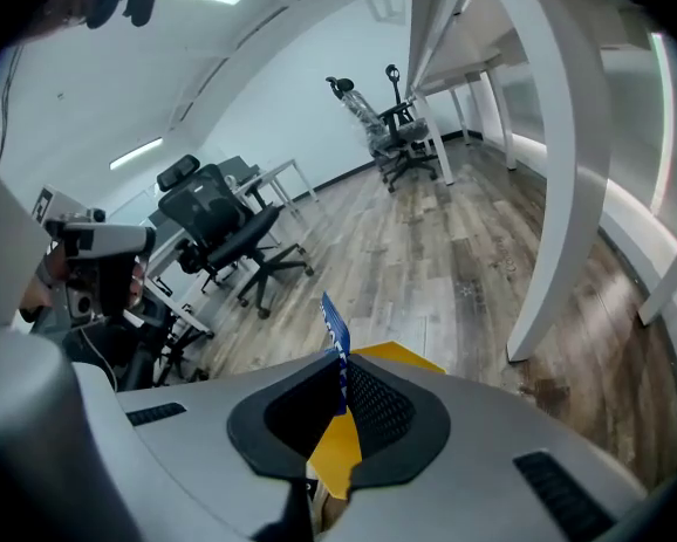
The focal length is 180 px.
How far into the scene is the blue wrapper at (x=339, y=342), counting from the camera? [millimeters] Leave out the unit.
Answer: 117
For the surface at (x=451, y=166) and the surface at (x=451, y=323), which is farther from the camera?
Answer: surface at (x=451, y=166)
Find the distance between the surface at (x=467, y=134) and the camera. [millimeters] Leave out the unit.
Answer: 1472
